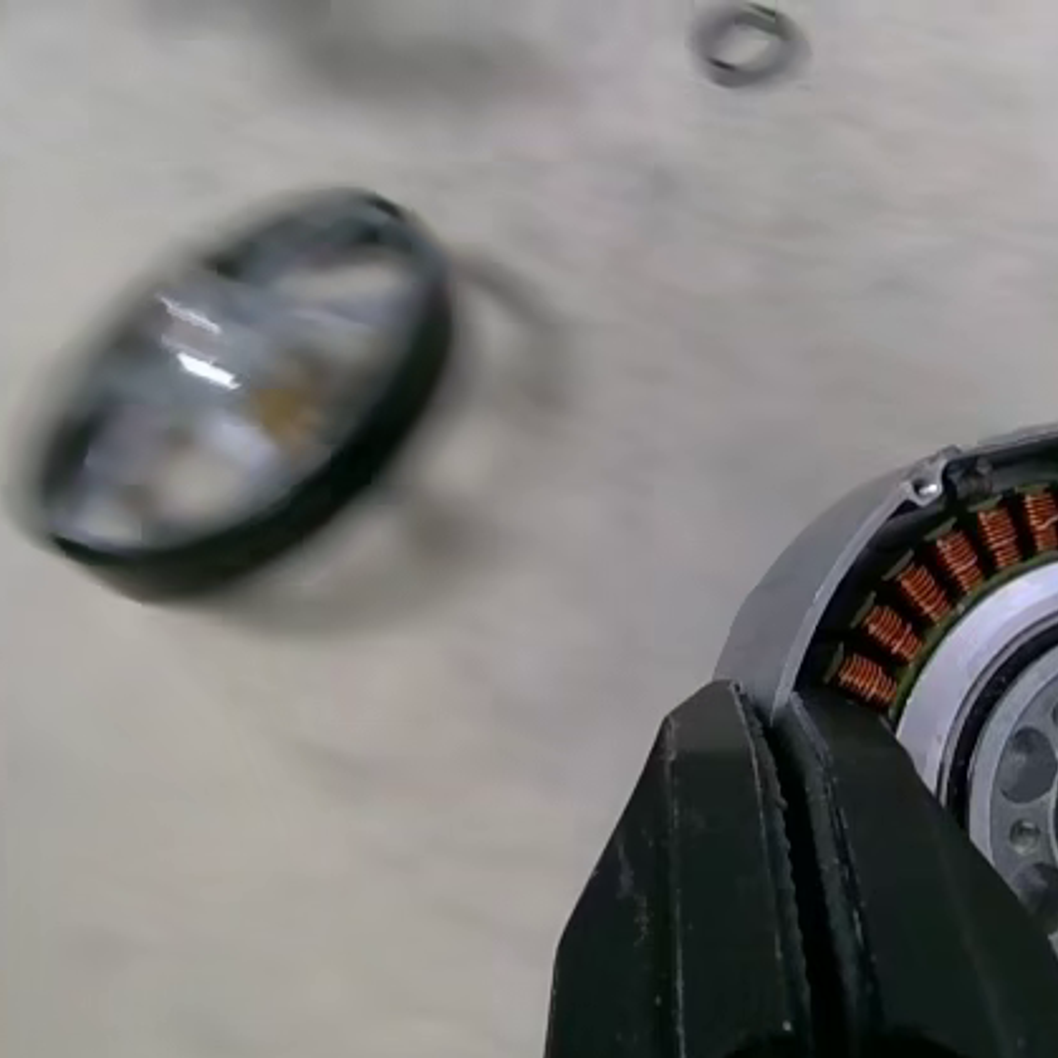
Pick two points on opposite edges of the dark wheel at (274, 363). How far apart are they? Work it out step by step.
True size: about 8.1 cm
Opposite edges: (95, 569), (404, 215)
Apparent size = sqrt((404 - 95)^2 + (569 - 215)^2) = 470 px
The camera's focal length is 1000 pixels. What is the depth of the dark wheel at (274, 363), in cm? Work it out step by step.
Distance = focal length * true size / apparent size = 1000 * 8.1 / 470 = 17.2 cm
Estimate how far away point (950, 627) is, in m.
0.105
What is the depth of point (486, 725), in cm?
15.9
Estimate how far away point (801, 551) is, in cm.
10.9
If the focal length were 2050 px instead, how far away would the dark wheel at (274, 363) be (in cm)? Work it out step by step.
Distance = focal length * true size / apparent size = 2050 * 8.1 / 470 = 35.3 cm
